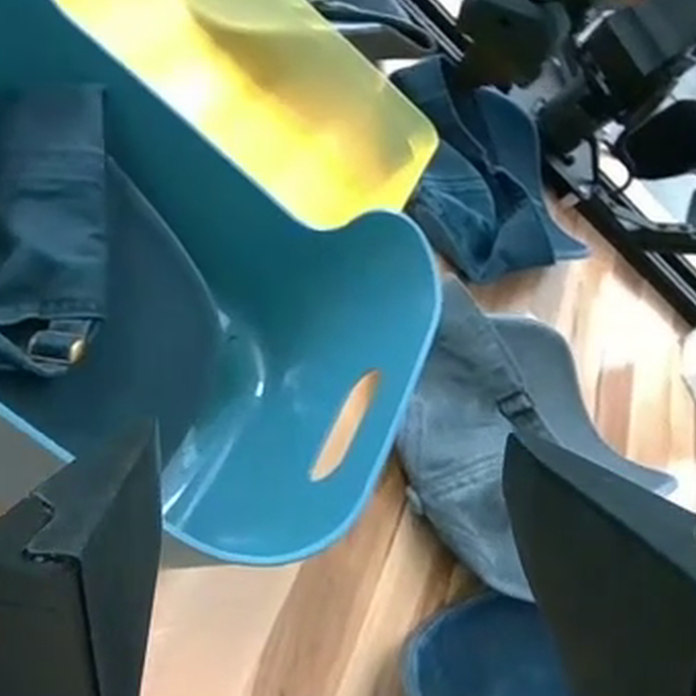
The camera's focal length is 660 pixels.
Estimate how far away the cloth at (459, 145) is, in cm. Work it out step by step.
Physical size ≈ 18.6 cm
Endpoints: (423, 60), (514, 270)
Size in pixels = √((514 - 423)² + (270 - 60)²) = 229 px
Depth = focal length × physical size / size in pixels = 660 × 18.6 / 229 = 53.6 cm
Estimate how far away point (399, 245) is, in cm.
30.4
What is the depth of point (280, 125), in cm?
48.0
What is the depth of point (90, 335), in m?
0.28
